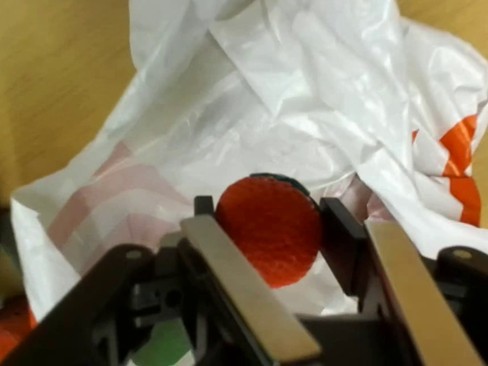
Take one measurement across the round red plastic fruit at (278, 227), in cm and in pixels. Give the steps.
True size ≈ 4.2 cm
Edges: (239, 180), (311, 267)
Apparent size = sqrt((311 - 239)^2 + (267 - 180)^2) = 113 px
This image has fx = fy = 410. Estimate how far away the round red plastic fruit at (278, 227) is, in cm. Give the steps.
Distance from the camera = focal length * true size / apparent size = 410 * 4.2 / 113 = 15.2 cm
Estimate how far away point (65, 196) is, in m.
0.230
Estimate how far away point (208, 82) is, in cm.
27.0
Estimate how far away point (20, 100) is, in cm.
28.2
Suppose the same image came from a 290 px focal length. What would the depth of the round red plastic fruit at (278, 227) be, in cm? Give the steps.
Distance from the camera = focal length * true size / apparent size = 290 * 4.2 / 113 = 10.8 cm
